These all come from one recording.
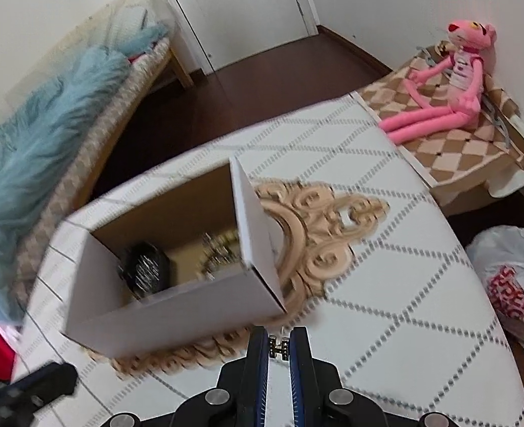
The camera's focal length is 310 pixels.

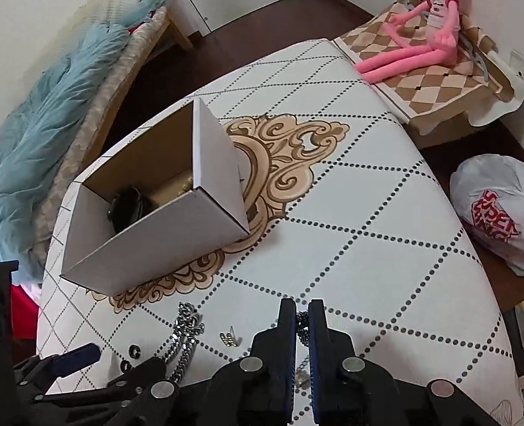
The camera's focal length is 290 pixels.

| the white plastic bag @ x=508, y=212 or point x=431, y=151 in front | the white plastic bag @ x=508, y=212 |
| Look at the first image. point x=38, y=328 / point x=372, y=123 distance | 20.8 inches |
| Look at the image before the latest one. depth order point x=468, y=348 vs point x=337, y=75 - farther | point x=337, y=75 |
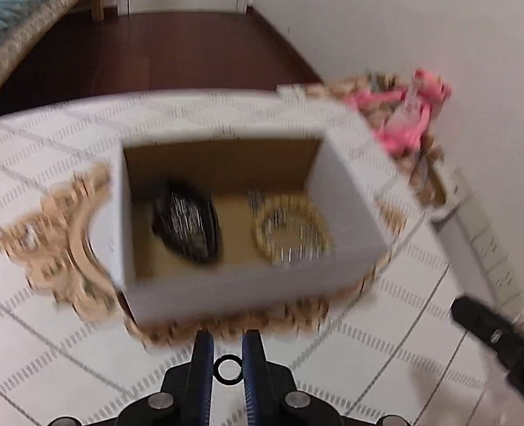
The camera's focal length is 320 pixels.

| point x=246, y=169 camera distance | 11.0 inches |
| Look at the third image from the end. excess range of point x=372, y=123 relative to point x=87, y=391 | 4.3 inches |
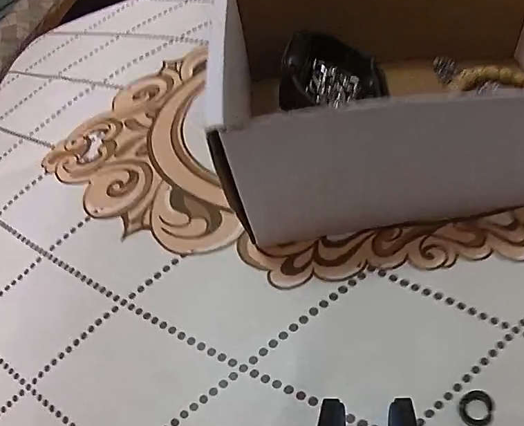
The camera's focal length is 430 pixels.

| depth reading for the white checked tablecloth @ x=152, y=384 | 6.1 inches |
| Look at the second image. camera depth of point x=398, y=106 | 20.9 inches |
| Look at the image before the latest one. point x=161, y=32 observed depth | 63.5 inches |
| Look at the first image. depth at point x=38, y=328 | 13.3 inches |
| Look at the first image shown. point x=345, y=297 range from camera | 8.6 inches |
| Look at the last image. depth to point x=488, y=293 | 5.8 inches |
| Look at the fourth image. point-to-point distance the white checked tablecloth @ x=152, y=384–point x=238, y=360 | 1.4 inches |
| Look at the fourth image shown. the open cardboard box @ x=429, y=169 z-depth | 5.6 inches |
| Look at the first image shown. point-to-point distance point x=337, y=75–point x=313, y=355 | 62.3 inches |
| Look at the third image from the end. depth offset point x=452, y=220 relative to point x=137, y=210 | -5.4 inches |
